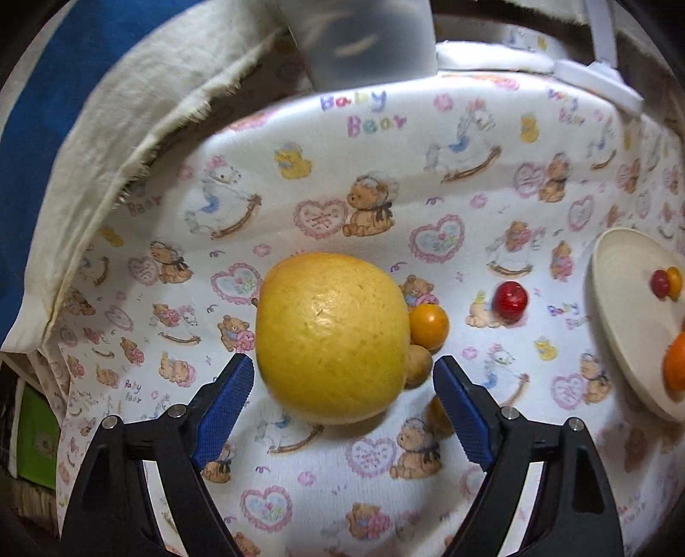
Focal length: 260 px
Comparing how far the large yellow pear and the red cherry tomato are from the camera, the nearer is the large yellow pear.
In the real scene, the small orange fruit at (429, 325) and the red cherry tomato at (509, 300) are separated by six centimetres, point to point.
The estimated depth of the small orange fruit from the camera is fifteen centimetres.
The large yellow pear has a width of seven centimetres.
